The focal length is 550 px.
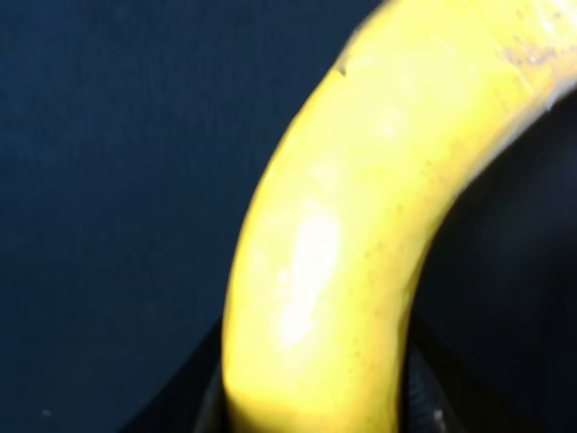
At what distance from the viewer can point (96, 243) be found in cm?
19.5

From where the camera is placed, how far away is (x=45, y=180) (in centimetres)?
19.2

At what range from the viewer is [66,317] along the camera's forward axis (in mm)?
198

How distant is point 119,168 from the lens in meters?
0.191

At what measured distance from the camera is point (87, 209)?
0.634 feet

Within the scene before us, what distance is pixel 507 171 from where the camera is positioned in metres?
0.190

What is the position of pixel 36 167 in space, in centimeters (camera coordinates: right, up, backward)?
(-8.7, 1.6, -19.1)

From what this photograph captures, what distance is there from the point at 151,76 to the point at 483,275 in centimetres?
13.5

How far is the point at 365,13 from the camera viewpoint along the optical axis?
0.608 feet

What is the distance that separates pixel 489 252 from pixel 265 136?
8.9 centimetres

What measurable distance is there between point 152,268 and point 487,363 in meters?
0.125

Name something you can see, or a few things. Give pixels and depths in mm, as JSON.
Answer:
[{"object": "banana", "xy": [334, 244], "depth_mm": 84}]

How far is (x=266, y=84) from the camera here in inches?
7.41

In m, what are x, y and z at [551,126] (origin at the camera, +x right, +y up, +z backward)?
(0.090, 0.029, -0.188)
